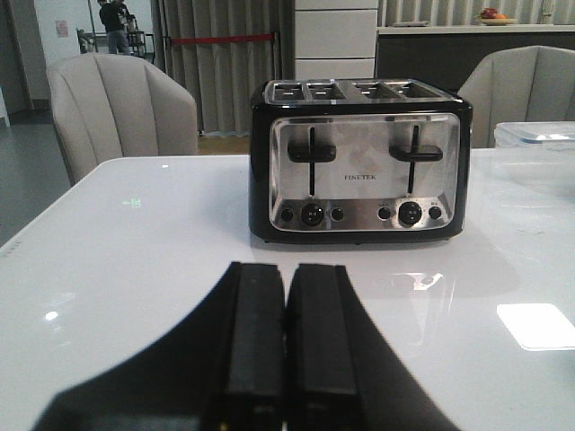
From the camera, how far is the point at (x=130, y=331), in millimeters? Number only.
401
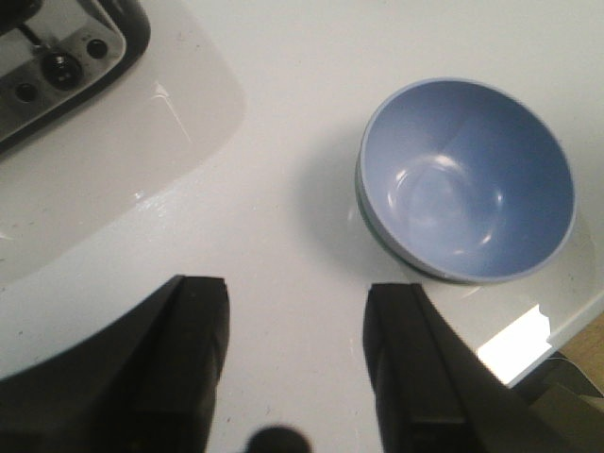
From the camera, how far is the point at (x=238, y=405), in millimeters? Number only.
312
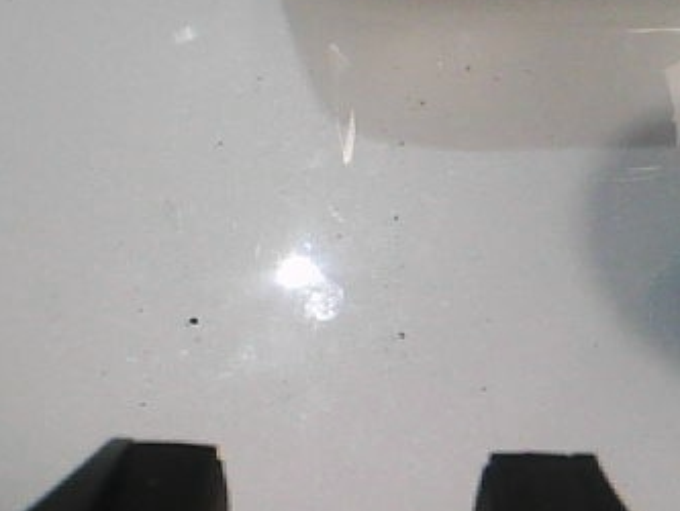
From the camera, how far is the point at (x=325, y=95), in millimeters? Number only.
432
